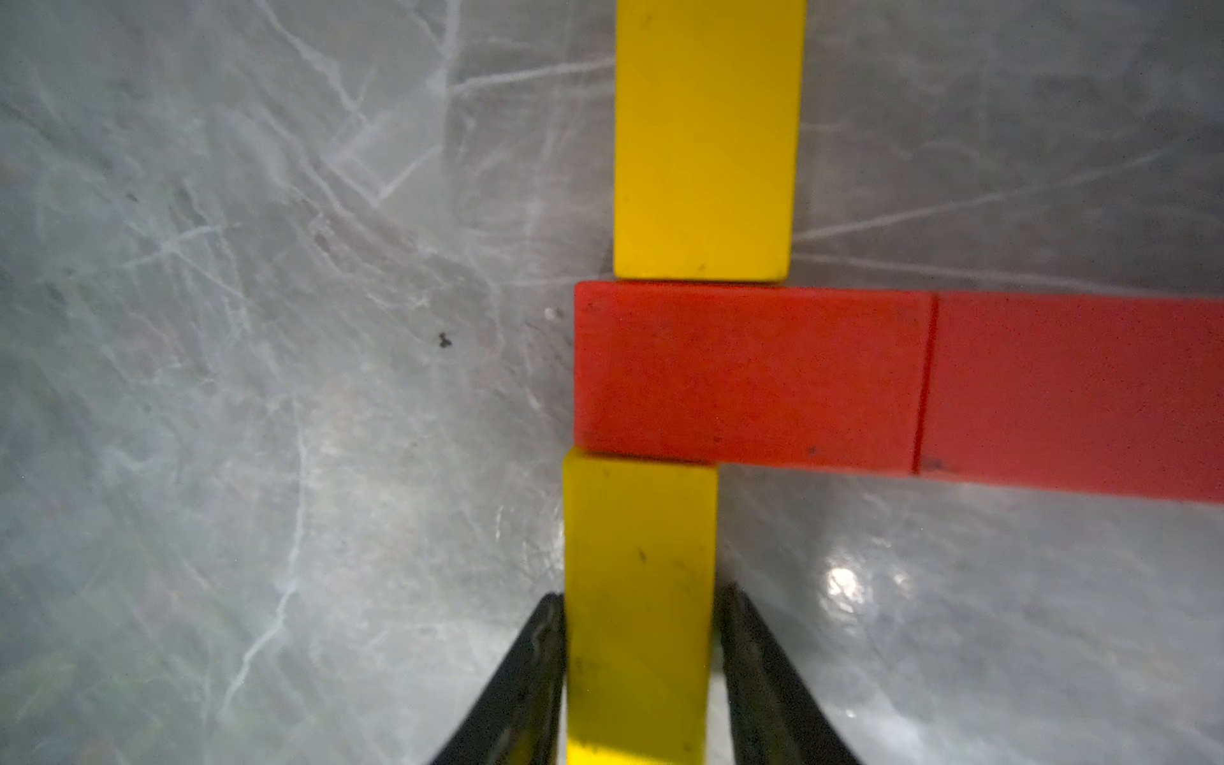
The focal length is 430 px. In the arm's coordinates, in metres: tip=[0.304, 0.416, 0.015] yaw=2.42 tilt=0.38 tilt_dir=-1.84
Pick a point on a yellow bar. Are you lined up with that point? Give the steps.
Yellow bar: pixel (639, 524)
Spot straight below the gripper: (627, 620)
Error right in the image ≈ 0.005 m
Error up in the image ≈ 0.026 m
Image right, in the arm's axes = (cos(yaw), sin(yaw)) = (cos(2.42), sin(2.42)) = (-0.751, 0.661)
Image up, in the arm's axes = (-sin(yaw), cos(yaw)) = (-0.661, -0.751)
Move = error right · image right + error up · image up = 0.005 · (-0.751, 0.661) + 0.026 · (-0.661, -0.751) = (-0.021, -0.016) m
Goal = tip + move = (0.304, 0.416) + (-0.021, -0.016) = (0.283, 0.400) m
Distance to move = √((-0.021)² + (-0.016)²) = 0.026 m
Lined up (within 0.02 m)? 0.026 ≥ 0.02, so no
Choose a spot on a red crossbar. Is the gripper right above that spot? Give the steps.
Red crossbar: pixel (748, 373)
Spot straight below the gripper: (627, 620)
Error right in the image ≈ 0.023 m
Error up in the image ≈ 0.054 m
Image right, in the arm's axes = (cos(yaw), sin(yaw)) = (cos(2.42), sin(2.42)) = (-0.751, 0.661)
Image up, in the arm's axes = (-sin(yaw), cos(yaw)) = (-0.661, -0.751)
Move = error right · image right + error up · image up = 0.023 · (-0.751, 0.661) + 0.054 · (-0.661, -0.751) = (-0.053, -0.025) m
Goal = tip + move = (0.304, 0.416) + (-0.053, -0.025) = (0.251, 0.391) m
Distance to move = √((-0.053)² + (-0.025)²) = 0.059 m
Lined up (within 0.02 m)? 0.059 ≥ 0.02, so no
